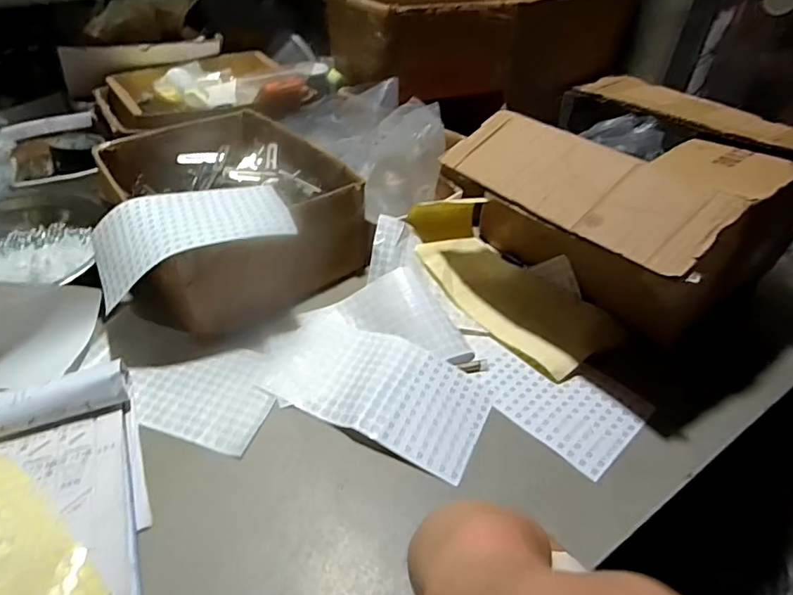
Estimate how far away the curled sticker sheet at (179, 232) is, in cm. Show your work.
Edges: (97, 270), (279, 195)
Real span: about 22.1 cm
Apparent span = sqrt((279 - 97)^2 + (270 - 195)^2) = 197 px
Focal length: about 510 px
Depth = focal length * real span / apparent span = 510 * 22.1 / 197 = 57.2 cm
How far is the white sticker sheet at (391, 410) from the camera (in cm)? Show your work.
Edges: (281, 346), (478, 441)
Real span: about 22.4 cm
Apparent span = sqrt((478 - 281)^2 + (441 - 346)^2) = 219 px
Depth = focal length * real span / apparent span = 510 * 22.4 / 219 = 52.2 cm
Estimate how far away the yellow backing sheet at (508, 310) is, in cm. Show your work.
Edges: (421, 243), (586, 362)
Real span: about 24.6 cm
Apparent span = sqrt((586 - 421)^2 + (362 - 243)^2) = 203 px
Depth = focal length * real span / apparent span = 510 * 24.6 / 203 = 61.8 cm
